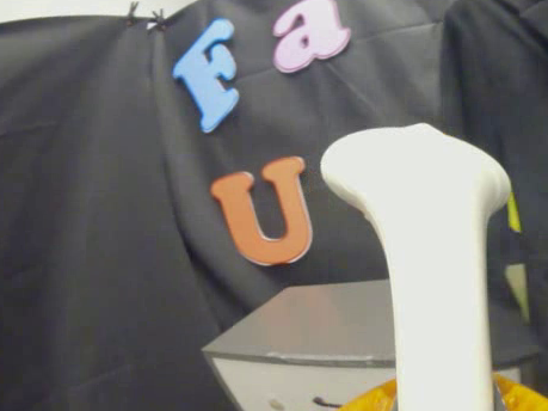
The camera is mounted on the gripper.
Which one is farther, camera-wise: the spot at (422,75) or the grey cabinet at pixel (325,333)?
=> I'd go with the spot at (422,75).
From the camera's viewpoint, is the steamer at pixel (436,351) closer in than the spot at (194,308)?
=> yes
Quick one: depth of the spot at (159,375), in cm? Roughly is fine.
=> Depth: 86 centimetres.
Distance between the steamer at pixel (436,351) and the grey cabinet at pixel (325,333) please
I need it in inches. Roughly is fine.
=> My estimate is 18 inches.
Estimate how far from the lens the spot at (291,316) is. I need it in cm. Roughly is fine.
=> 63 centimetres or so.
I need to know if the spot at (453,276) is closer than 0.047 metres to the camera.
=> no
